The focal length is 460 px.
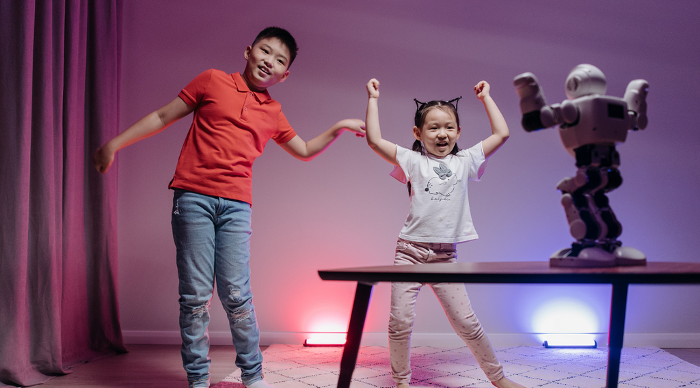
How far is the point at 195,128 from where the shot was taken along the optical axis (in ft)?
4.86

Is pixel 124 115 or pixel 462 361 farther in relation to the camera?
pixel 124 115

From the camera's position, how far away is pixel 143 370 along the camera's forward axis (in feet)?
5.78

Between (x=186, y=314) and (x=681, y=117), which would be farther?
(x=681, y=117)

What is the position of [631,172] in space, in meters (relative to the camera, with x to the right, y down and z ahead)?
(1.40, -0.11, 2.30)

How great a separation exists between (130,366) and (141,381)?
25 cm

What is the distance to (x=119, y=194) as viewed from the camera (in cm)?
229

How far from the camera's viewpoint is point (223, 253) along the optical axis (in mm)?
1436

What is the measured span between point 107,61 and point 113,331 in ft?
4.06

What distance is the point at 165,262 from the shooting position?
7.43ft

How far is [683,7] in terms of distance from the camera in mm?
2334

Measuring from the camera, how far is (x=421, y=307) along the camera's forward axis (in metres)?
2.25

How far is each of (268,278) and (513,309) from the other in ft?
3.93

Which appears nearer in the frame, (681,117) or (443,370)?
(443,370)

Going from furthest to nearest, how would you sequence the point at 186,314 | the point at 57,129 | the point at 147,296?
the point at 147,296 > the point at 57,129 > the point at 186,314

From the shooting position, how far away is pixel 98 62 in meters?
2.08

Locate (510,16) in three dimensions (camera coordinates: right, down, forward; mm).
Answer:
(817, -901, 2354)

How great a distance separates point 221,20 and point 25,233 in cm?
136

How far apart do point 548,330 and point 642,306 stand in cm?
49

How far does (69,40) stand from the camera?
6.08ft

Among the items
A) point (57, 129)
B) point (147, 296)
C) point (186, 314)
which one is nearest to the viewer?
point (186, 314)

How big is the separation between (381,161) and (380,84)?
0.39 m

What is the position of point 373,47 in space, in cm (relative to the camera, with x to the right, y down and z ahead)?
(12, -74, 234)
